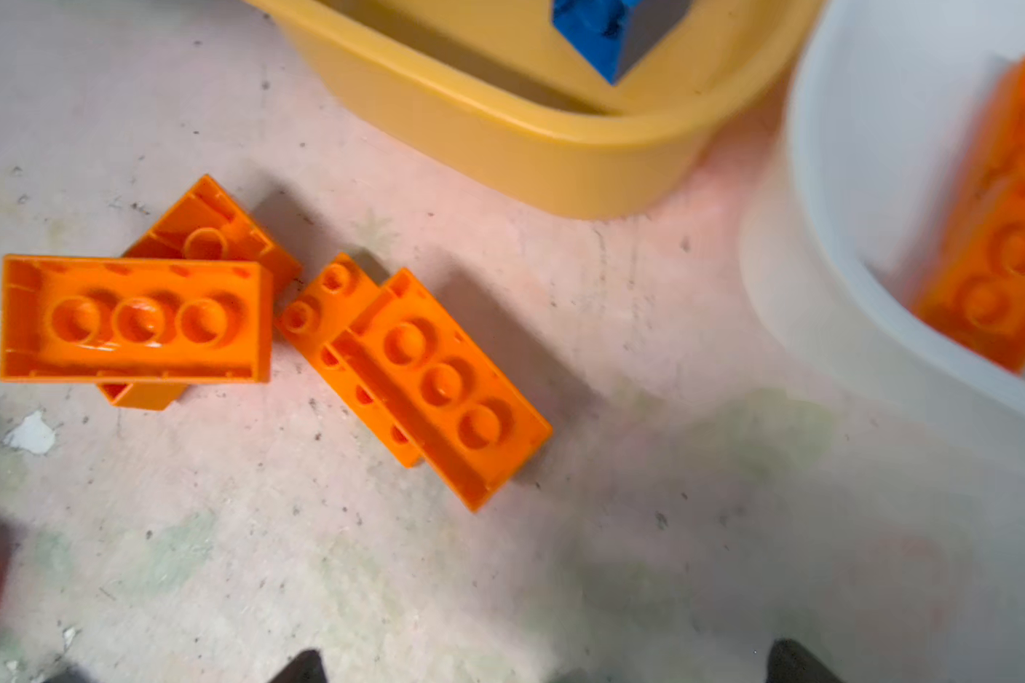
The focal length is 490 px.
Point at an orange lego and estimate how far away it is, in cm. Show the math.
Location: (100, 320)
Opposite edges: (134, 382), (137, 259)
Size in the image = sqrt((137 - 134)^2 + (382 - 259)^2) = 123 px
Actual size ≈ 3.2 cm
Depth = focal length * actual size / size in the image = 490 * 3.2 / 123 = 12.7 cm
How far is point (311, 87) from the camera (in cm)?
18.0
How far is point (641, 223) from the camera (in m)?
0.171
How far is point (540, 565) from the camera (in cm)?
15.8
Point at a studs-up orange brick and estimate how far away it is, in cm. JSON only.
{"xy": [206, 229], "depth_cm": 15.1}
